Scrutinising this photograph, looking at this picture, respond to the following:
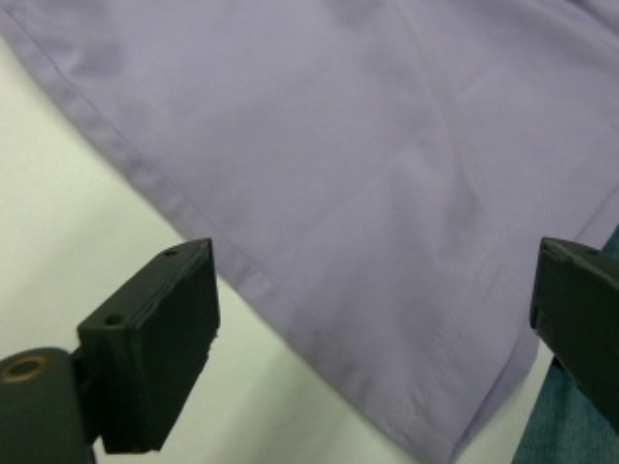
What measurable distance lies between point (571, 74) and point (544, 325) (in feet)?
0.586

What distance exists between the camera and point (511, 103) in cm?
20.1

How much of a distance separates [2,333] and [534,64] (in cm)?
26.3

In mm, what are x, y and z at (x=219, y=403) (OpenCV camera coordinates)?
(-30, 58, 144)

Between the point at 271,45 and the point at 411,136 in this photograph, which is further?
the point at 271,45

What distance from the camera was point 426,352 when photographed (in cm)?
15.0

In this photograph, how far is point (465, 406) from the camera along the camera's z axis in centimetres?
14.2

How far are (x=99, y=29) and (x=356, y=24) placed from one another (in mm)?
129

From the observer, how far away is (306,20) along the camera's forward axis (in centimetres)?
22.0

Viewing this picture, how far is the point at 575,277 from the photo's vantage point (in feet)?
0.266

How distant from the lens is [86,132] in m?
0.187

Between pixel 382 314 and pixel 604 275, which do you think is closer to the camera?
pixel 604 275

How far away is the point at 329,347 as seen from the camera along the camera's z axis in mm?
151

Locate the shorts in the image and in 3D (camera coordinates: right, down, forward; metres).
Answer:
(368,173), at (0.026, -0.026, 0.182)

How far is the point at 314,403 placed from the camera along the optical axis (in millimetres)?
144

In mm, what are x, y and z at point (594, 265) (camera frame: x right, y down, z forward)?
(56, 7, 78)

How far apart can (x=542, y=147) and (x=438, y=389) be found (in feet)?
0.407

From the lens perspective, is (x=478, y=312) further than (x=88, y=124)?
No
